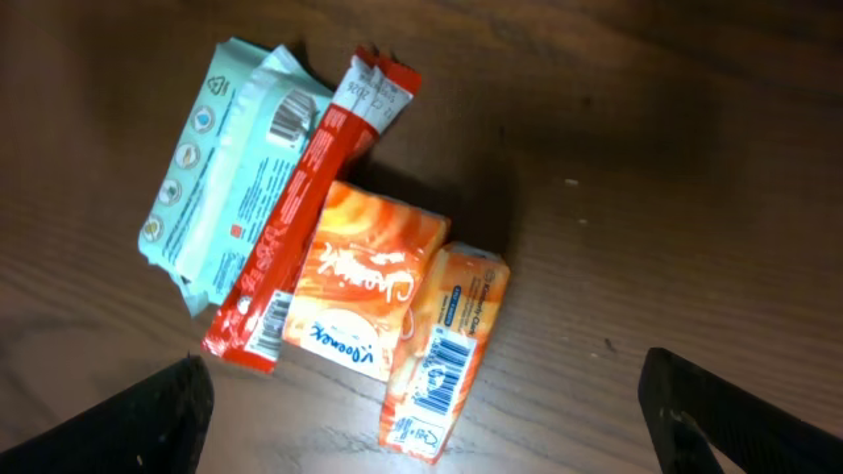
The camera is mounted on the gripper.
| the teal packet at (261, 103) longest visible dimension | 0.119 m |
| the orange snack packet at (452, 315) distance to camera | 0.145 m |
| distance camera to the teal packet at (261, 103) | 0.191 m |
